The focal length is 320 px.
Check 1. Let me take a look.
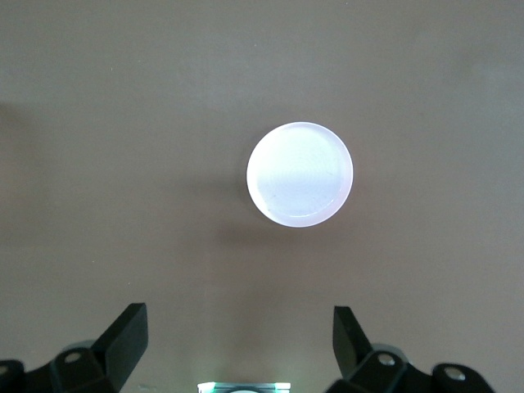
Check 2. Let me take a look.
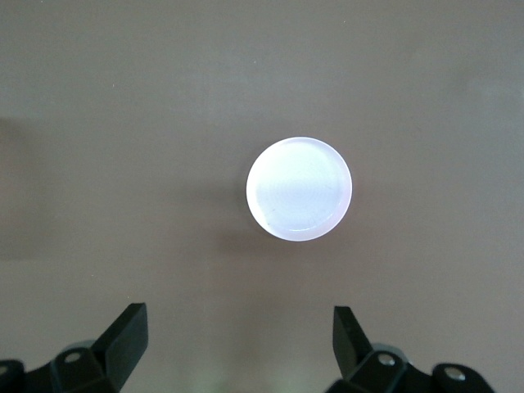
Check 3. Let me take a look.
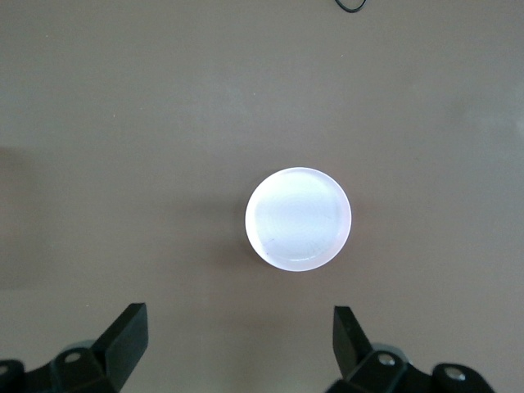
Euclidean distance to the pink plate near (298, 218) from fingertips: 40.6 centimetres
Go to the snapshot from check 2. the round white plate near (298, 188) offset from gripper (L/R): 7.6 centimetres right
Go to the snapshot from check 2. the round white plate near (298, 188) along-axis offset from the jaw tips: 40.8 centimetres
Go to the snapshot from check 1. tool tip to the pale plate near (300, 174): 41.8 centimetres
